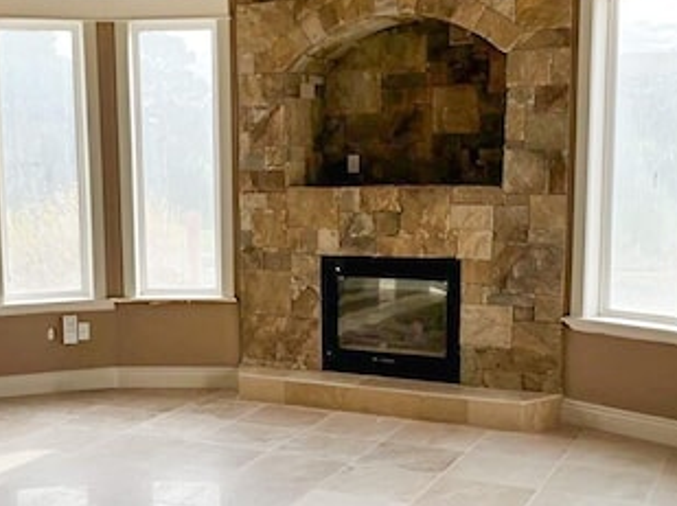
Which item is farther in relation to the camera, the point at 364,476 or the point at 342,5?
the point at 342,5

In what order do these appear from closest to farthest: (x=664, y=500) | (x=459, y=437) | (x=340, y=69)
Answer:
(x=664, y=500)
(x=459, y=437)
(x=340, y=69)

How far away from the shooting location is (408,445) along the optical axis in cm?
559

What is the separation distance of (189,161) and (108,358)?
1.46 metres

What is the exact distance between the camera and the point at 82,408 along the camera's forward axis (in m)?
6.27

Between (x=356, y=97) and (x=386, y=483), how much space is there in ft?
9.71

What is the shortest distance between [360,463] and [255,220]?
2061mm

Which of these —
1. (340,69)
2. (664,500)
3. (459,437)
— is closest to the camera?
(664,500)

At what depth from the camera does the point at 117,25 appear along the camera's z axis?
21.5ft

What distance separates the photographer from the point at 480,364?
625 centimetres

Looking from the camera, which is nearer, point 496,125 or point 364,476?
point 364,476

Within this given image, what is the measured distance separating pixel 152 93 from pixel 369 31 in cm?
149

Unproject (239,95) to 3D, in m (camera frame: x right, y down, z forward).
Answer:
(-0.65, -1.04, 6.65)

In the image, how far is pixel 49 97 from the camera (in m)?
6.51

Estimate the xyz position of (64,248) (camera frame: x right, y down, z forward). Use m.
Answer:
(-1.84, -0.03, 6.63)

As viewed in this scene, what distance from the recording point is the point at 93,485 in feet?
15.8

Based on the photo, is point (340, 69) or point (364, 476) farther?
point (340, 69)

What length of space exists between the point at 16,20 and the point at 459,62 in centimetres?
285

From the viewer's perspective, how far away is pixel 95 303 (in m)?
6.67

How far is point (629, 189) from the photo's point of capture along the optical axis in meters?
5.79

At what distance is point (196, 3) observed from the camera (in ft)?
21.6

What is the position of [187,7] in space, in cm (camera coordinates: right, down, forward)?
(-99, -160, 658)

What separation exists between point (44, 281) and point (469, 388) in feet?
9.40
